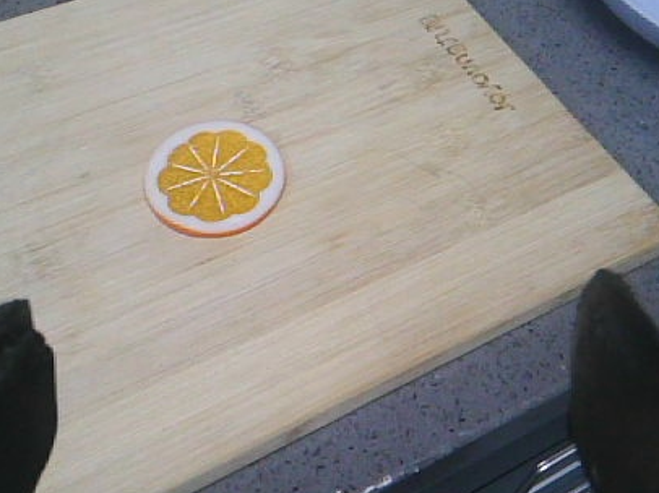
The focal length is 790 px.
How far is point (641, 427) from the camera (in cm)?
9.0
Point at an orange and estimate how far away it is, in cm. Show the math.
Location: (213, 182)
Opposite edges: (145, 179), (283, 179)
Size in the image = 283 − 145 = 138 px
True size ≈ 5.6 cm
Distance from the camera = focal length × true size / size in the image = 790 × 5.6 / 138 = 32.1 cm
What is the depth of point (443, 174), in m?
0.337
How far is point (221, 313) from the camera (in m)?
0.295
